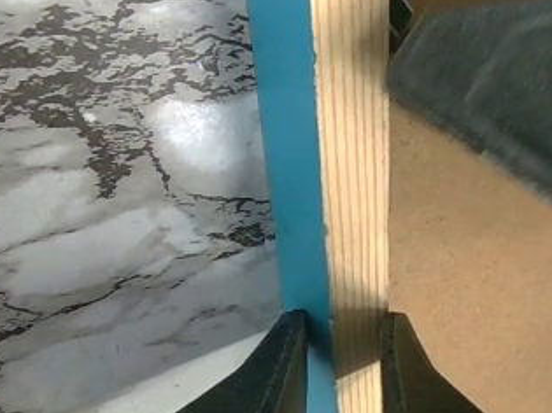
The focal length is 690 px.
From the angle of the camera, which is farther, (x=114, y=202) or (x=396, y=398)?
(x=114, y=202)

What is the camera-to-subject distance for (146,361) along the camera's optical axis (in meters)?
0.142

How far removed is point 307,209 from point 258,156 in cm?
1.5

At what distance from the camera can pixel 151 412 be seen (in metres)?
0.149

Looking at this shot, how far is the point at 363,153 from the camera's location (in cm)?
12.0

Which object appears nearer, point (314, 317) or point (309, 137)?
point (309, 137)

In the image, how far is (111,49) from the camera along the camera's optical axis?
0.366 feet

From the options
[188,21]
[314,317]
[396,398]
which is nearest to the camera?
[396,398]

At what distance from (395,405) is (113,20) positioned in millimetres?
71

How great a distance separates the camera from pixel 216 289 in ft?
0.469

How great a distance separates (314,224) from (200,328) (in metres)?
0.037

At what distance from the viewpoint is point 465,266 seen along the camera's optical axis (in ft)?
0.550

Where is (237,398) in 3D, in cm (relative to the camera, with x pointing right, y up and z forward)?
(-0.5, -2.7, 9.6)

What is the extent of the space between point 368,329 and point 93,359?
5.4 centimetres

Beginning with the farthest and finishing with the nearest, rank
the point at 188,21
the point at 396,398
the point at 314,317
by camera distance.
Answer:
the point at 314,317, the point at 188,21, the point at 396,398

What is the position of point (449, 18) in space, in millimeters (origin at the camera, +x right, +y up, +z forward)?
(24, 26, 94)

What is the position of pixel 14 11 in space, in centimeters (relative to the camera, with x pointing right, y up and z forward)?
(-3.6, 2.7, 10.3)

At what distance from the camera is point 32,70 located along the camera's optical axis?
107 mm

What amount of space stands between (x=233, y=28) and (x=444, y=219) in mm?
67

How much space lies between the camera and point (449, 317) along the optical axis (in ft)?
0.572

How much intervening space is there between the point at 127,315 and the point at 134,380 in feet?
0.054

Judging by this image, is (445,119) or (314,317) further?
(314,317)

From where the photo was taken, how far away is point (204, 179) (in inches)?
5.12
